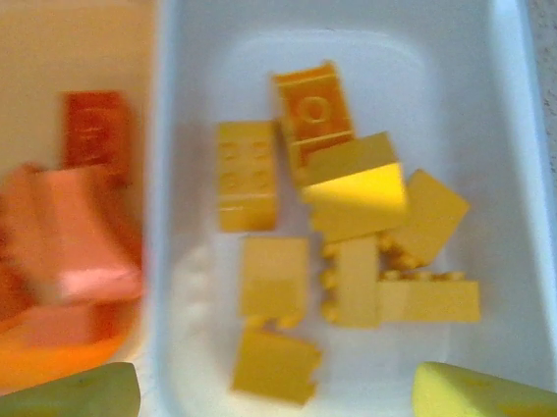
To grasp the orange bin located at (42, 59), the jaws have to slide left.
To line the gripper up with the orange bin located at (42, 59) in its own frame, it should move 14.1 cm to the left and 6.8 cm up.
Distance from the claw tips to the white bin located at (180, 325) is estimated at 8.0 cm.
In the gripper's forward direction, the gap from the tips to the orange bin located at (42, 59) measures 18.9 cm.
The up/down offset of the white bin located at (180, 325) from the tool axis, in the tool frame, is 3.3 cm down.
